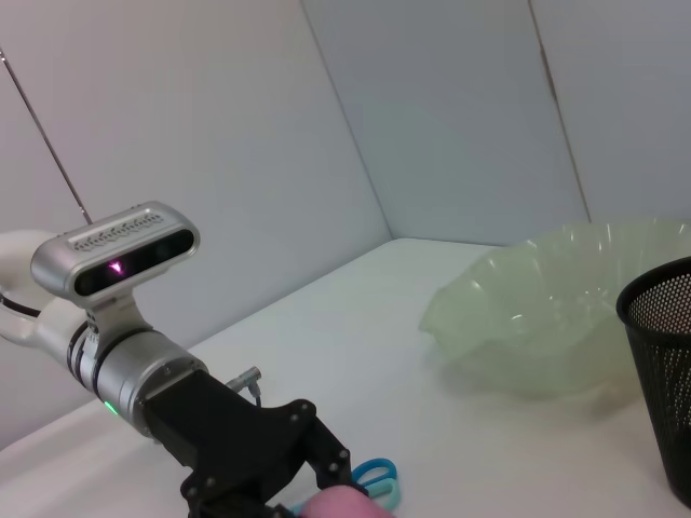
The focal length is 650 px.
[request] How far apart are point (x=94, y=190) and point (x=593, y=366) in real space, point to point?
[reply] 24.2 inches.
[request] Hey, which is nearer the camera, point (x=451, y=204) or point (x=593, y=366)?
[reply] Point (x=593, y=366).
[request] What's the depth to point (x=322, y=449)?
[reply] 13.4 inches.
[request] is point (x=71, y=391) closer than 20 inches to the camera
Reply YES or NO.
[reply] NO.
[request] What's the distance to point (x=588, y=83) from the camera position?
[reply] 21.8 inches.
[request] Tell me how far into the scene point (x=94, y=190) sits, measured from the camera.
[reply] 31.2 inches.
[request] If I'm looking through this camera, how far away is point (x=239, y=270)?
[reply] 34.9 inches.
